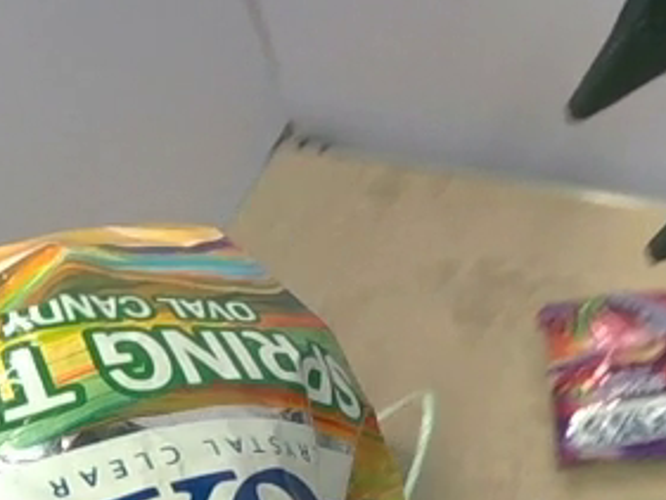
Find out if the surface at (79,197) is farther than 570 mm from the camera
(Y/N)
Y

The surface at (451,325) to the surface at (482,31), how far in mm?
281

Compare the depth of the surface at (1,280) and the surface at (645,380). Which is farther?
surface at (645,380)

For this image, determine the depth of the surface at (451,325). Measure in mm.
827

From this vantage point, how far off is the surface at (212,124) in mm?
978

How far is the surface at (641,278) from where the picture was taken in mm?
817

